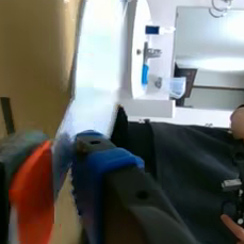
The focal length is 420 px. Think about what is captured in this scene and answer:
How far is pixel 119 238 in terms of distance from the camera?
3.36 inches

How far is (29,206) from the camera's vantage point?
0.305 feet

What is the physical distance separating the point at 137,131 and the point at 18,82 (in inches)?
39.06

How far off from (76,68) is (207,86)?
3.06m

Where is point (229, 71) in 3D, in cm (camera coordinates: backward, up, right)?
(-308.8, 36.9, 77.7)

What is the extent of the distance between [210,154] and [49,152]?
98.5cm

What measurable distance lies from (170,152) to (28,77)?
37.90 inches

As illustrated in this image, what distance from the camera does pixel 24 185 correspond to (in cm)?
9.0

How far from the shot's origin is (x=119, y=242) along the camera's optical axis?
85 mm

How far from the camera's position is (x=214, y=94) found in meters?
3.09

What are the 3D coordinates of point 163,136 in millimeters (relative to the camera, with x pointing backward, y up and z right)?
(-1084, -39, 106)

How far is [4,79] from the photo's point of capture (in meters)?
0.11

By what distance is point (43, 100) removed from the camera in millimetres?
112

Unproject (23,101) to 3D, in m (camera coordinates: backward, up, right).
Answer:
(-0.112, 0.005, -0.027)

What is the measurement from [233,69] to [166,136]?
2155mm

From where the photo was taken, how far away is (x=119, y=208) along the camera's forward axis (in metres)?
0.09

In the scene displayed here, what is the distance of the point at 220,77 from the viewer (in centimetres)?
308.5
